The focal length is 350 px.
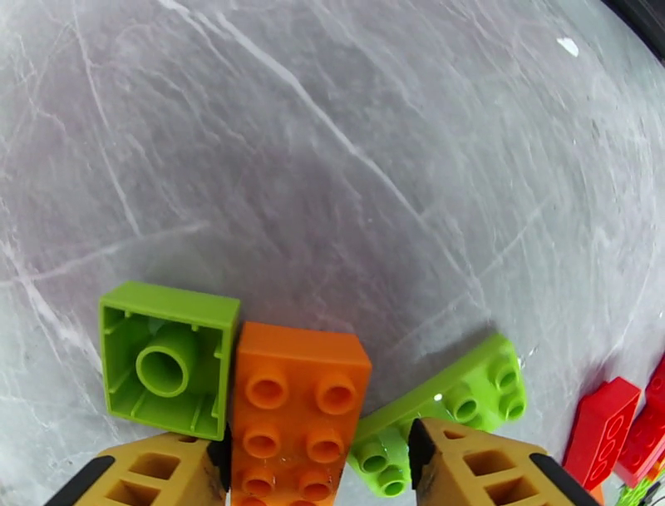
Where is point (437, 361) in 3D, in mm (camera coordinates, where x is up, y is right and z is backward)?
(-31, 37, -103)

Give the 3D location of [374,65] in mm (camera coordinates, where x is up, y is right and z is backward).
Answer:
(55, 14, -84)

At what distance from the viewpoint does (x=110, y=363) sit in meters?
0.07

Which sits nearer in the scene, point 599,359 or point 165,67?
point 165,67

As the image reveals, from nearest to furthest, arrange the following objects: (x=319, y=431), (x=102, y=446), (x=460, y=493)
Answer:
(x=460, y=493) → (x=319, y=431) → (x=102, y=446)

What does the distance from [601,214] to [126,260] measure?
168 millimetres

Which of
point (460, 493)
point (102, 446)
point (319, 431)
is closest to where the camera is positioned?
point (460, 493)

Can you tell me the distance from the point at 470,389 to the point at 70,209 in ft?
0.44

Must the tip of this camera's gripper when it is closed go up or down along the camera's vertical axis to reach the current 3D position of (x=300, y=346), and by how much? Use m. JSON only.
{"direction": "up", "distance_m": 0.029}

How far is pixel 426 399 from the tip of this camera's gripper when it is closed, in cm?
3.0

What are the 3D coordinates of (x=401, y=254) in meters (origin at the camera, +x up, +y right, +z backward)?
(0.003, 0.022, -0.095)

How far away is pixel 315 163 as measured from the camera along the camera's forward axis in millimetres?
88

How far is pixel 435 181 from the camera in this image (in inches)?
3.62

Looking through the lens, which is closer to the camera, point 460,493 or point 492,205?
point 460,493

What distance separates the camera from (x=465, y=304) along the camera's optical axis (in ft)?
0.33

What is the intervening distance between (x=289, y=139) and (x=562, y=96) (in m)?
0.10

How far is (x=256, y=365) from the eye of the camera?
7.4 centimetres

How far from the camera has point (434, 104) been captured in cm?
8.8

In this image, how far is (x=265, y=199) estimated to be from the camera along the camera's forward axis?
8.8 cm

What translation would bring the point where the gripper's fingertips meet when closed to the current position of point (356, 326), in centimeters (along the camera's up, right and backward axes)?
(3.0, 0.7, -0.7)

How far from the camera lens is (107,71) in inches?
2.93

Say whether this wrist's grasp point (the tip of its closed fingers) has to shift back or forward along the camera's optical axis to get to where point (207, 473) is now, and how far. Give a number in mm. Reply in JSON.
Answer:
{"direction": "back", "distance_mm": 22}

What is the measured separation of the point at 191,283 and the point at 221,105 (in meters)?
0.05

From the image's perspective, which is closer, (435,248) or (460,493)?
(460,493)

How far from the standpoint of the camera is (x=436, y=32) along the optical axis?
0.272 ft

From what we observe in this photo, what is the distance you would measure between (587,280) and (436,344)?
2.83 inches

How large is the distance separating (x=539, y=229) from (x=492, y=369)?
0.05m
